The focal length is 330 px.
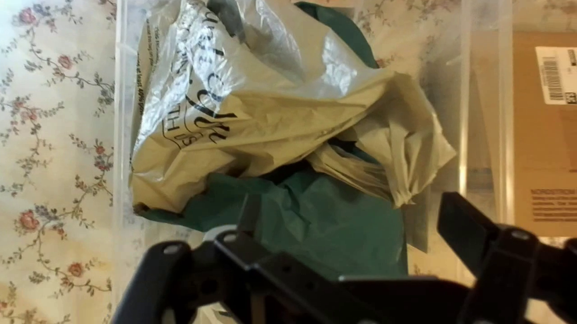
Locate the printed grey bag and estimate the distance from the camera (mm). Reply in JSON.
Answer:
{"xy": [252, 108], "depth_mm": 269}

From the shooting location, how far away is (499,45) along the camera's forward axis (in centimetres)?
38.1

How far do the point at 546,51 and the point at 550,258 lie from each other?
22.77 inches

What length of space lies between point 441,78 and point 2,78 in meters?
0.77

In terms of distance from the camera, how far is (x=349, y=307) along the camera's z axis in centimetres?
7.4

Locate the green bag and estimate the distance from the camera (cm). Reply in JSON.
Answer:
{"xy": [333, 229], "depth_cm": 32.5}

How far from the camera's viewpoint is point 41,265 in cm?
54.3

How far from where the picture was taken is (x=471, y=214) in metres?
0.13

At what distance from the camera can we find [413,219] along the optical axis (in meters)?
0.48

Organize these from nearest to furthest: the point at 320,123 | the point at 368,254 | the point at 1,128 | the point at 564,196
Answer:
the point at 320,123 → the point at 368,254 → the point at 564,196 → the point at 1,128

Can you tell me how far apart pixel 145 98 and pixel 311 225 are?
222 millimetres

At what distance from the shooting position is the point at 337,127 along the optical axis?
10.60 inches

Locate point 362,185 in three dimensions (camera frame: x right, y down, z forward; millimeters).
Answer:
(63, 18, 291)

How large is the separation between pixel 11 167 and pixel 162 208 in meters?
0.39

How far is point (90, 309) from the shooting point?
1.805 ft

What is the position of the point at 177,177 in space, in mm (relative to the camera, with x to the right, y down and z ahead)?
(-110, 12, 321)

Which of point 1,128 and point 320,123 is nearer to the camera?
point 320,123

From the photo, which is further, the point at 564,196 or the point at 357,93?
the point at 564,196

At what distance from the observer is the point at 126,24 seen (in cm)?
36.8
